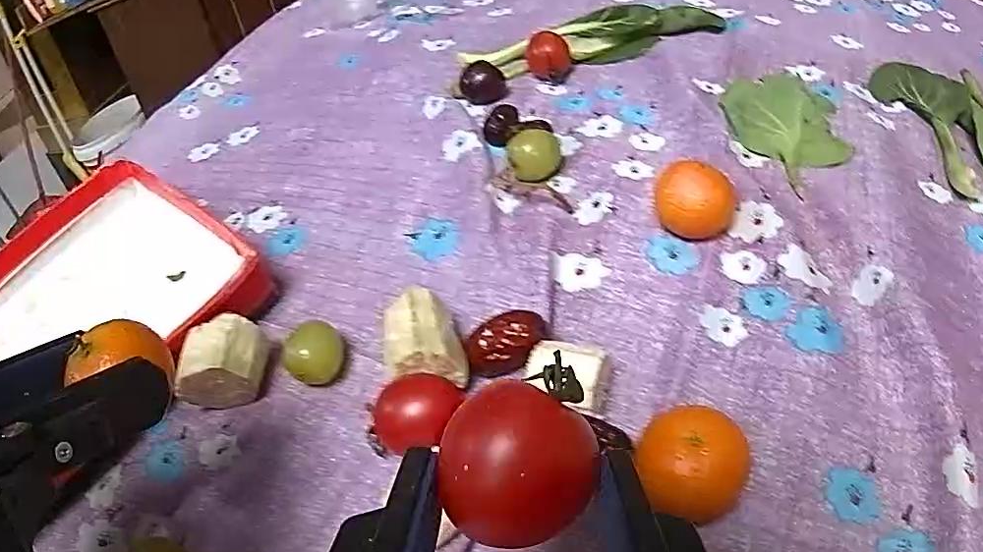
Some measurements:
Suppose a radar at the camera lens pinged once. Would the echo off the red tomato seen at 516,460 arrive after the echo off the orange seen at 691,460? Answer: no
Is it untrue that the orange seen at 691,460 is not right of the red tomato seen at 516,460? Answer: yes
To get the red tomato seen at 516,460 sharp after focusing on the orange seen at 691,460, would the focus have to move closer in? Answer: yes
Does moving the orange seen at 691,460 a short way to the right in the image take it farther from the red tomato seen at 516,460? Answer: yes
